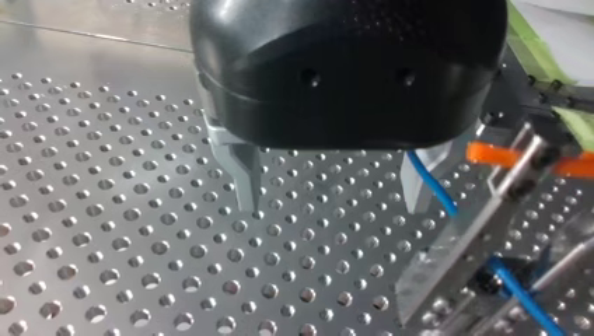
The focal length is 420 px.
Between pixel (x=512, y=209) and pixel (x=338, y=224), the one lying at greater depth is pixel (x=338, y=224).
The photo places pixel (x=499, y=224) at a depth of 0.078 m.
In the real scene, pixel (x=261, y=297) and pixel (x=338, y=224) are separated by 0.069 m, point to point.
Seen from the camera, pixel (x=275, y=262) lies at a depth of 0.238 m.
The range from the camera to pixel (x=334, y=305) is 0.223 m.
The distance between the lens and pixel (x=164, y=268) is 0.222 m.
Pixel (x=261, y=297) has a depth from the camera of 0.220 m.
